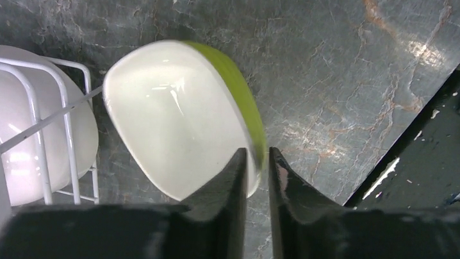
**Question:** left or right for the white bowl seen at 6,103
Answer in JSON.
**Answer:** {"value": "left"}

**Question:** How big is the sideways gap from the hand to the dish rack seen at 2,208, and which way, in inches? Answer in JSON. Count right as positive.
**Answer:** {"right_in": -4}

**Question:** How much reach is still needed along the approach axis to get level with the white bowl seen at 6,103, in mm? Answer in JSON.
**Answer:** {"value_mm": 25}

